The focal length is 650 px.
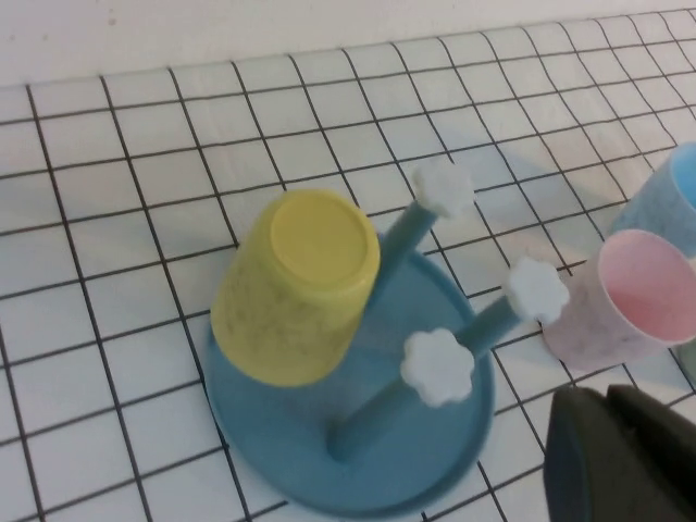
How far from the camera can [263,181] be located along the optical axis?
481 mm

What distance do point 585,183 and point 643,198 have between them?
0.244 feet

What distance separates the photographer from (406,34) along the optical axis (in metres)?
0.589

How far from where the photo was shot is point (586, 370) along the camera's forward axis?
18.78 inches

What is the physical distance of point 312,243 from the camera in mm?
294

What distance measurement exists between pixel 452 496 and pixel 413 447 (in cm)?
3.7

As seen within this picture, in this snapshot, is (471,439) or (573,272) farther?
(573,272)

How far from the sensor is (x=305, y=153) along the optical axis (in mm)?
504

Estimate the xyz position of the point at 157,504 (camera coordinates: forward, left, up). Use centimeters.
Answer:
(35.7, 10.1, -12.6)

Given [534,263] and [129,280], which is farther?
[129,280]

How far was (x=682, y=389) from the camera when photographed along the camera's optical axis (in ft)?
1.627

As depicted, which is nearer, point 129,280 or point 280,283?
point 280,283

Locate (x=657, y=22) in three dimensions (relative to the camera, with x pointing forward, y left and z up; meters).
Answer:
(0.734, -0.348, 0.276)

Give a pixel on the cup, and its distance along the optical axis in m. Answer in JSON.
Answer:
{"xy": [296, 285], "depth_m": 0.285}

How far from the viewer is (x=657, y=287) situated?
17.75 inches

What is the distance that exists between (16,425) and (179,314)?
0.108m

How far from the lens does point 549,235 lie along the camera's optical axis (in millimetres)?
536
